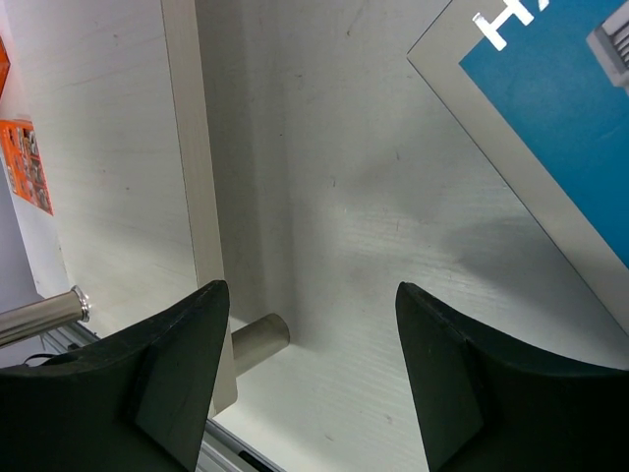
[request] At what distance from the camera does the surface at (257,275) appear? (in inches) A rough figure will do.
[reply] 10 in.
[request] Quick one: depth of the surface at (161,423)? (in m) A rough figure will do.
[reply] 0.09 m.
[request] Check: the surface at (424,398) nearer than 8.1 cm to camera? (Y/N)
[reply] N.
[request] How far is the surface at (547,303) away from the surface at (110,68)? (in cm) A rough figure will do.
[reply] 22 cm.
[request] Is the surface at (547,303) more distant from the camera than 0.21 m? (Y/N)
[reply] N.
